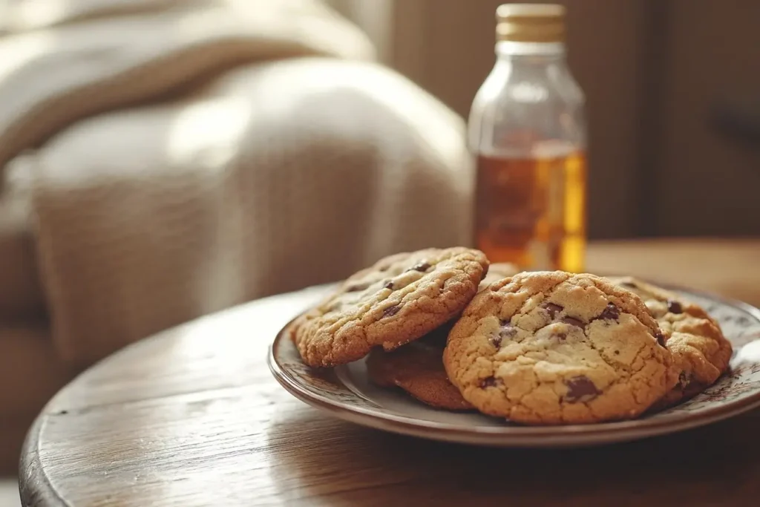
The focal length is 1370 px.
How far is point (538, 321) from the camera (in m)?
0.494
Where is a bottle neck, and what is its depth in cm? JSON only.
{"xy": [531, 52], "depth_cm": 71.9}
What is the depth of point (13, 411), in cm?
86.4
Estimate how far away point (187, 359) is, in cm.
60.2
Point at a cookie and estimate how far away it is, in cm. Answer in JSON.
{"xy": [557, 351], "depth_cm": 48.5}
